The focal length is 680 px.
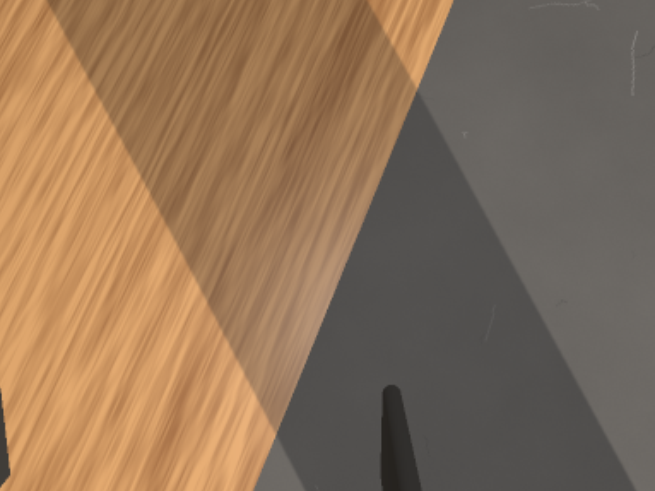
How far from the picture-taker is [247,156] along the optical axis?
0.243m

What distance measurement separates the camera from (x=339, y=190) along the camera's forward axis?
0.240 metres

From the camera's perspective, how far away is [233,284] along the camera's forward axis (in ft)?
0.764

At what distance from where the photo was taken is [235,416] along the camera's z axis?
0.734ft

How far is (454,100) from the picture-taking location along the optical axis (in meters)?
0.248

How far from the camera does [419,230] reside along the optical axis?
0.779 feet

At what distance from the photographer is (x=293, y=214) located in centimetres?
23.8

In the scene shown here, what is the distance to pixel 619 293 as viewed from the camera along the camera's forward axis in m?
0.233

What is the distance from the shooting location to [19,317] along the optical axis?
0.756 feet
